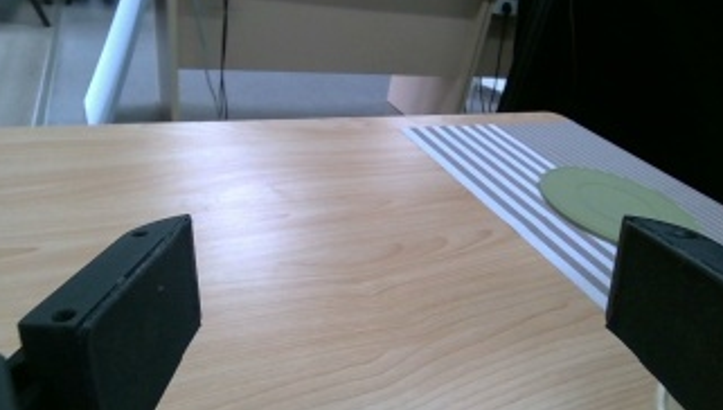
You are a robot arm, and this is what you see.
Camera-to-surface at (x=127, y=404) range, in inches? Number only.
2.7
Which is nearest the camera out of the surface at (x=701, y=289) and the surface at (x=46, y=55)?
surface at (x=701, y=289)
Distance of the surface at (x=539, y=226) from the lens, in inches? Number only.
17.7
